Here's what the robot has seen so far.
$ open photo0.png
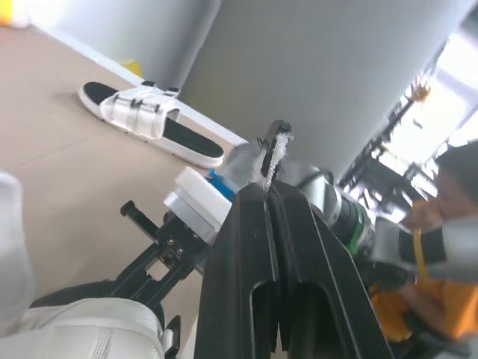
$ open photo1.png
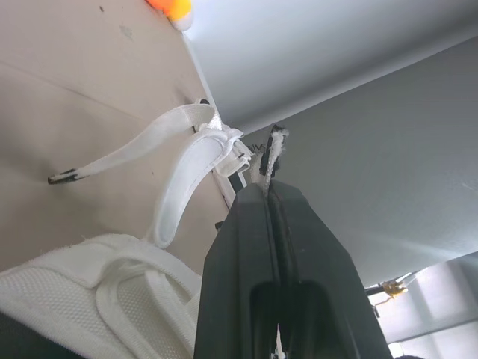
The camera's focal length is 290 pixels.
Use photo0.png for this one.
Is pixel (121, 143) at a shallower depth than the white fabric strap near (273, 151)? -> no
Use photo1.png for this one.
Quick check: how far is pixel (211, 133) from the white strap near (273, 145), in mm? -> approx. 87 mm
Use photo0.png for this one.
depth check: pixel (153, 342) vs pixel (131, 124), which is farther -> pixel (131, 124)
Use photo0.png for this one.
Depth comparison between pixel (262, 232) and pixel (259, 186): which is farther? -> pixel (259, 186)
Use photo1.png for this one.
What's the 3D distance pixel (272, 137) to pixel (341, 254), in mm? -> approx. 38 mm
